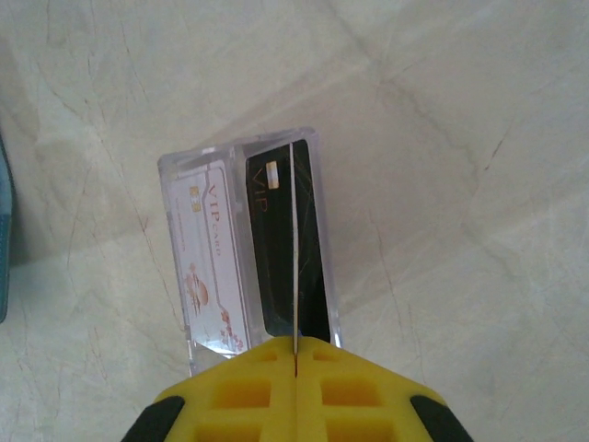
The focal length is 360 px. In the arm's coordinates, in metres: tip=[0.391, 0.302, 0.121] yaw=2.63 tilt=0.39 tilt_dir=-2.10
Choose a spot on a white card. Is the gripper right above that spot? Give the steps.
White card: at (213, 259)
Where the gripper would land: (294, 309)
Gap right in the picture ≈ -0.036 m
Gap up in the picture ≈ 0.014 m
Picture right, in the arm's axes = (cos(yaw), sin(yaw)) = (cos(2.63), sin(2.63)) = (-0.872, 0.490)
Picture up, in the arm's axes = (-sin(yaw), cos(yaw)) = (-0.490, -0.872)
Move = gap right * picture right + gap up * picture up = -0.036 * (-0.872, 0.490) + 0.014 * (-0.490, -0.872) = (0.025, -0.030) m
New position = tip + move = (0.391, 0.302) + (0.025, -0.030) = (0.416, 0.272) m
Length of the move = sqrt(0.025^2 + (-0.030)^2) = 0.039 m
Lined up (within 0.02 m)? 0.039 >= 0.02, so no
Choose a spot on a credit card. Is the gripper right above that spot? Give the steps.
Credit card: at (274, 244)
Where the gripper would land: (294, 309)
Gap right in the picture ≈ -0.007 m
Gap up in the picture ≈ 0.023 m
Picture right, in the arm's axes = (cos(yaw), sin(yaw)) = (cos(2.63), sin(2.63)) = (-0.872, 0.490)
Picture up, in the arm's axes = (-sin(yaw), cos(yaw)) = (-0.490, -0.872)
Move = gap right * picture right + gap up * picture up = -0.007 * (-0.872, 0.490) + 0.023 * (-0.490, -0.872) = (-0.005, -0.023) m
New position = tip + move = (0.391, 0.302) + (-0.005, -0.023) = (0.386, 0.279) m
Length of the move = sqrt((-0.005)^2 + (-0.023)^2) = 0.024 m
Lined up (within 0.02 m)? 0.024 >= 0.02, so no
